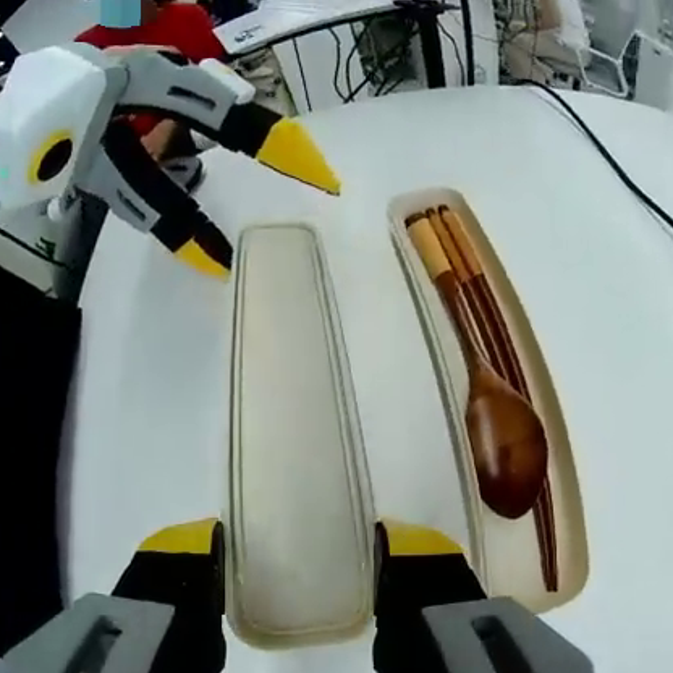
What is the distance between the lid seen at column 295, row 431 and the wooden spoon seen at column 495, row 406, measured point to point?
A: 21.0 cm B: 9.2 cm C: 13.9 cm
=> B
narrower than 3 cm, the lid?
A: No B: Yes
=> A
